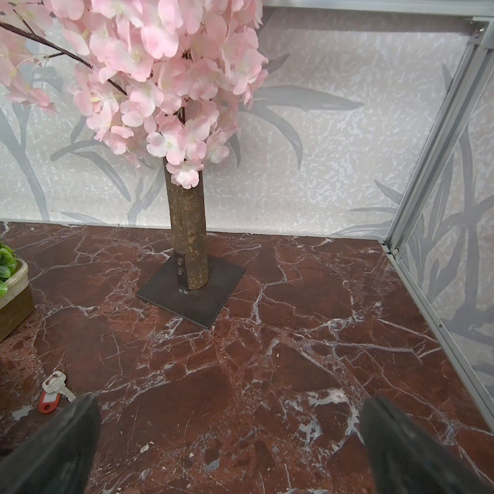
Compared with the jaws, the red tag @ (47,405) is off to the left.
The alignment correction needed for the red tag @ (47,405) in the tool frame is 22 cm left and 22 cm down.
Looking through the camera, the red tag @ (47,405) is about 34 cm away.
